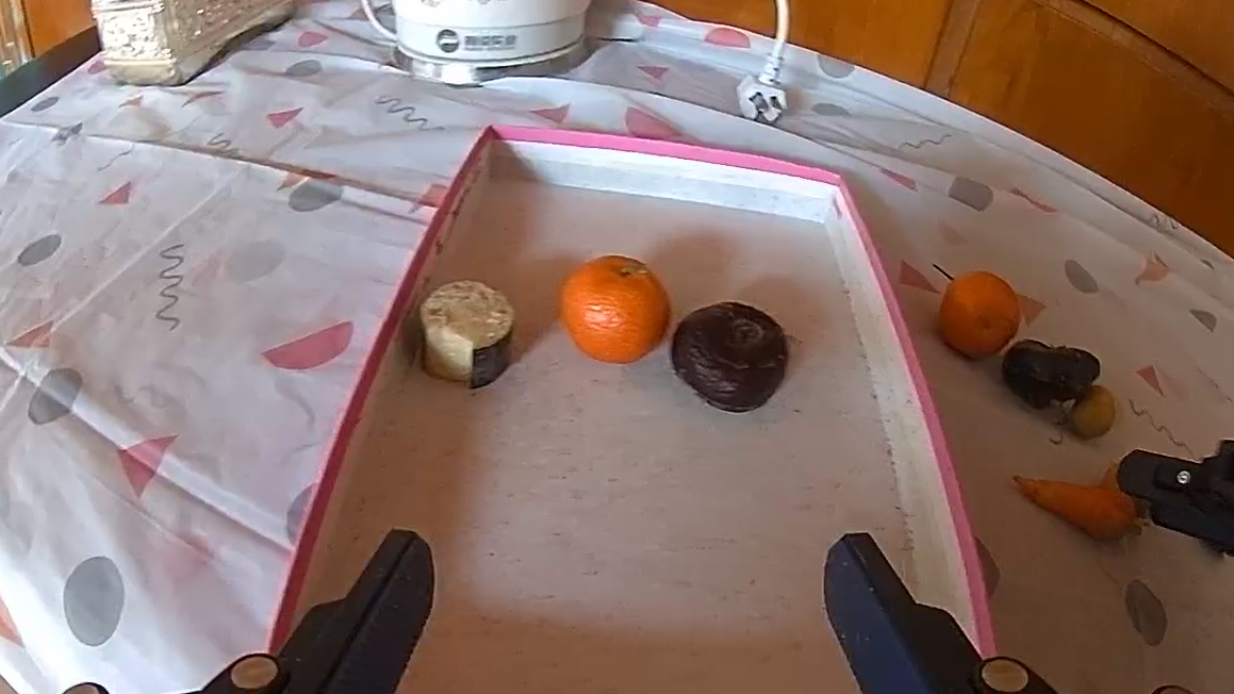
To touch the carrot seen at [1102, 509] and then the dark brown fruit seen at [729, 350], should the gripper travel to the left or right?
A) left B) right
A
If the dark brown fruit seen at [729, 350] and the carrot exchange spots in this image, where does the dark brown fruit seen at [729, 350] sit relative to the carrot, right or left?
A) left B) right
B
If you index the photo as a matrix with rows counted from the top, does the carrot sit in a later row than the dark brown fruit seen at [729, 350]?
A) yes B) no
A
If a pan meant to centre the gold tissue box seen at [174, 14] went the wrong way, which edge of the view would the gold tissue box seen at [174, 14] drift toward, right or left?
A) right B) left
B
